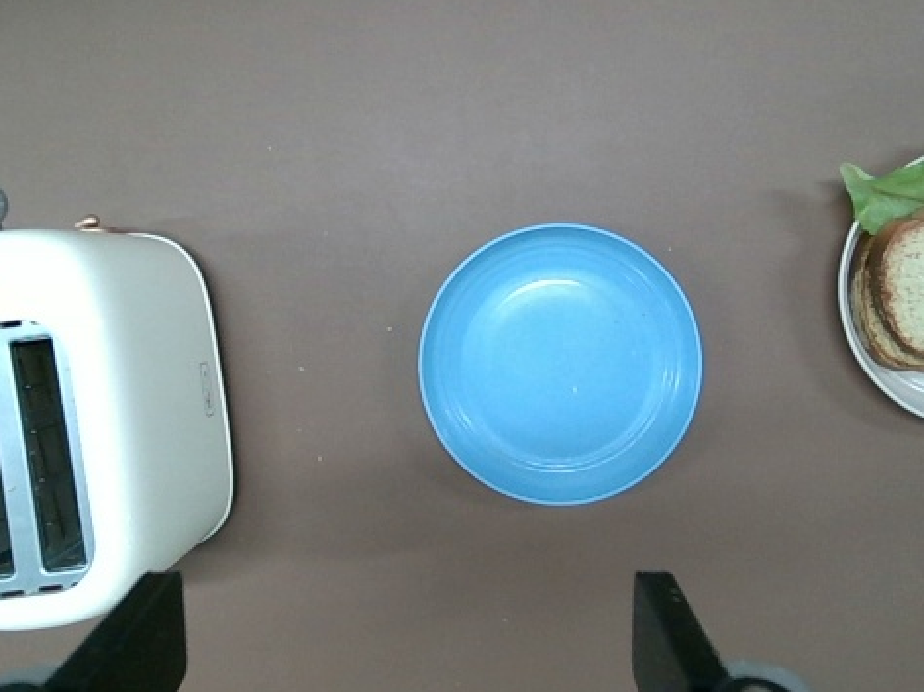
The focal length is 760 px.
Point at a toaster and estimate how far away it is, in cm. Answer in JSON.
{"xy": [89, 389], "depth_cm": 40.7}
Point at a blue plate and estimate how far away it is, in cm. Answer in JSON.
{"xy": [560, 351], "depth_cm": 55.3}
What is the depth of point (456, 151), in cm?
55.6
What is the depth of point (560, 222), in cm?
55.5
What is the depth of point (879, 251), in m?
0.500
